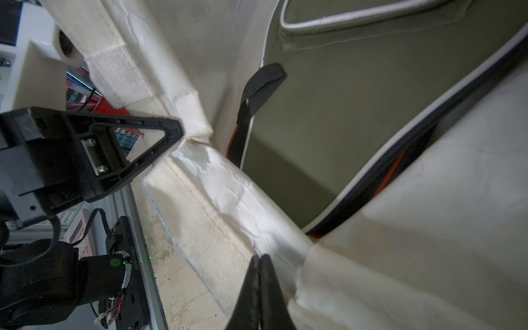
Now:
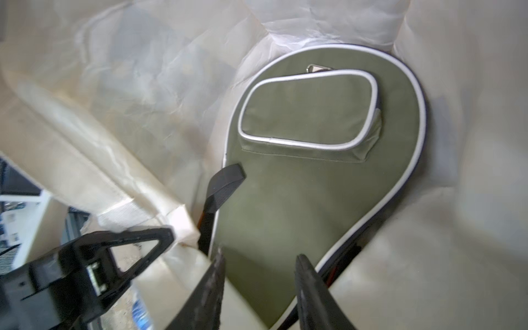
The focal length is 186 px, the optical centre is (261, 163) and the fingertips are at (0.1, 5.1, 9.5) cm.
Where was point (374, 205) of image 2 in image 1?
[471, 71]
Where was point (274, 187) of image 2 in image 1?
[323, 80]
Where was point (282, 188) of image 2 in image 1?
[334, 79]
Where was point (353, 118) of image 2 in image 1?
out of view
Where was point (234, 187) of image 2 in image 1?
[272, 88]
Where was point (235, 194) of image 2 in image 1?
[273, 97]
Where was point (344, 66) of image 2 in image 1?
out of view
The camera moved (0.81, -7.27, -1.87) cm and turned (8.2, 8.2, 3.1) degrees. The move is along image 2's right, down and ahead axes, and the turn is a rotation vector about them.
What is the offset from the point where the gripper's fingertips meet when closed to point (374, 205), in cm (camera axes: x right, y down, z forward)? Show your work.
Match in image 1: (471, 71)
Lens distortion: small
With the camera's turn undone = (471, 71) rotated by (-8.2, -8.2, -3.1) degrees = (406, 103)
Shift in y = 103 - 205 = -102 px
Pixels from centre = 103 - 163 = -60 px
Depth = (focal length * move down - pixels from centre * move ahead) / shift = (186 * (-7.27) - (-60) * (-1.87)) / (-102) = (-1352.22 - 112.2) / (-102) = -1464.42 / (-102) = 14.4 cm
Right of the camera: about 8.9 cm
Down from the camera: about 3.0 cm
From the fingertips = (right, down, depth) - fingertips = (8.9, 3.0, 14.4) - (0.1, 5.1, 9.5) = (8.8, -2.1, 4.9) cm
Would the fingertips close on that exact spot? no
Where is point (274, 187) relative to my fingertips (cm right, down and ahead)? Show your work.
Match in image 1: (323, 80)
Lens distortion: small, but non-square pixels can throw off triangulation
Depth by eye: about 19.0 cm
Right of the camera: about 1.3 cm
Down from the camera: about 2.3 cm
From the fingertips = (right, down, depth) - fingertips = (1.3, 2.3, 19.0) - (0.1, 5.1, 9.5) = (1.2, -2.8, 9.5) cm
Would the fingertips close on that exact spot? no
